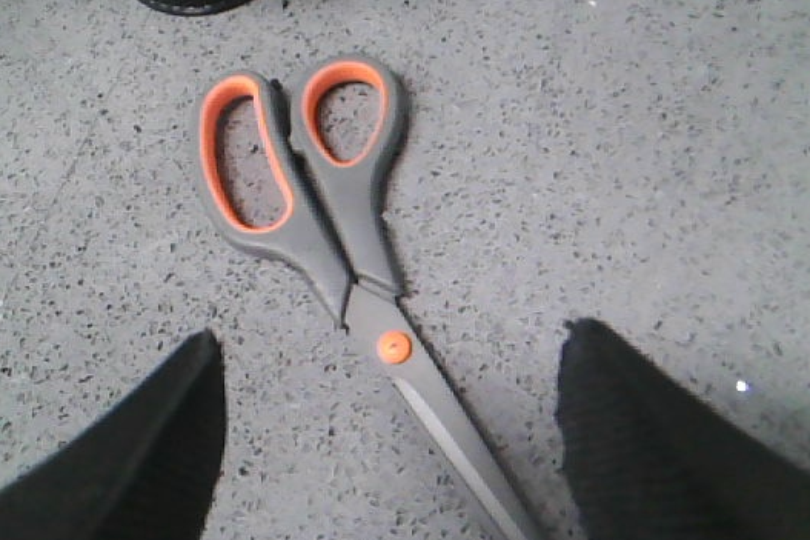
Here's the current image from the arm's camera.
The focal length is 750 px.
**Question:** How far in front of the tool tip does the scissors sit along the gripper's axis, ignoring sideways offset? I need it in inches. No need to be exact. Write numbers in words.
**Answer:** five inches

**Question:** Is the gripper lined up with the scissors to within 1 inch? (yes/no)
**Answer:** no

